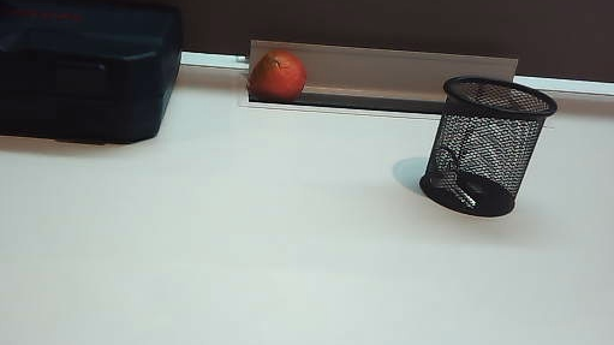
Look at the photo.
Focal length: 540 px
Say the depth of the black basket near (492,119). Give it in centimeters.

44.2 centimeters

